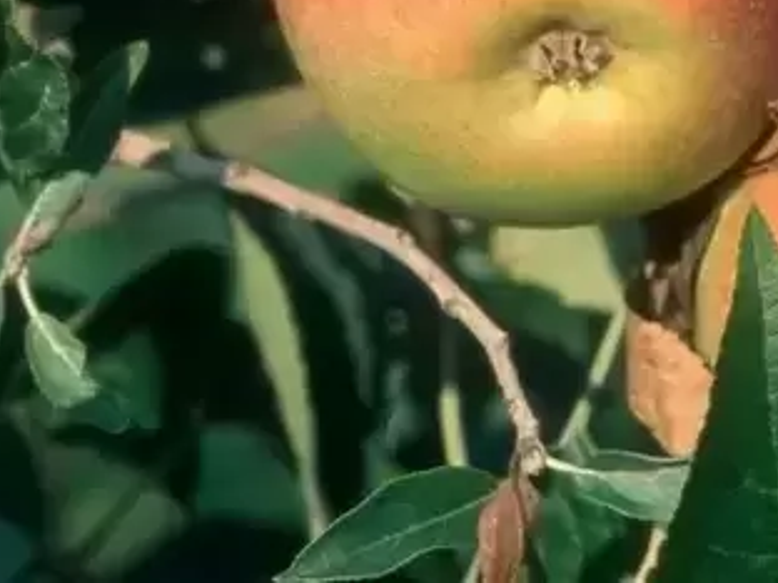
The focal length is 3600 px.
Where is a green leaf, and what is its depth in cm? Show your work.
Pixel: (280, 352)
Opposite edges: (235, 210), (322, 519)
Size in the image = sqrt((322 - 235)^2 + (519 - 210)^2) = 321 px
Actual size ≈ 5.1 cm
Distance from the camera = focal length * actual size / size in the image = 3600 * 5.1 / 321 = 57.2 cm
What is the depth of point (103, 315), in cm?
56.0
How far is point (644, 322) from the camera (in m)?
0.50
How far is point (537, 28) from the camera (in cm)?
45.7
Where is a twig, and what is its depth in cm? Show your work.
Pixel: (372, 237)
Opposite edges: (128, 133), (547, 457)
Size in the image = sqrt((547 - 128)^2 + (457 - 133)^2) = 530 px
Actual size ≈ 7.1 cm
Distance from the camera = focal length * actual size / size in the image = 3600 * 7.1 / 530 = 48.2 cm
